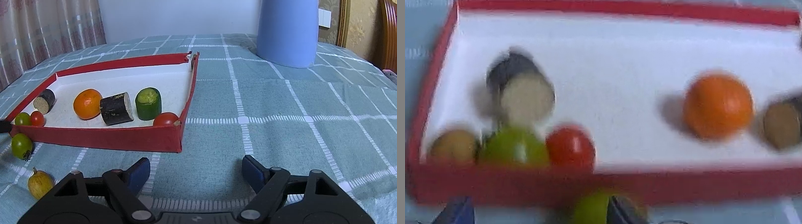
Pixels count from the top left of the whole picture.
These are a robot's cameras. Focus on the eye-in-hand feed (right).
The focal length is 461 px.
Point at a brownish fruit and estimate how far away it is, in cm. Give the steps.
Location: (453, 146)
Endpoints: (431, 142), (476, 147)
Span in the image = √((476 − 431)² + (147 − 142)²) = 45 px
True span ≈ 2.3 cm
Depth = focal length × true span ÷ span in the image = 461 × 2.3 ÷ 45 = 23.6 cm
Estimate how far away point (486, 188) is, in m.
0.20
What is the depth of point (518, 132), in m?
0.21
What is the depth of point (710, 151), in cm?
25.6
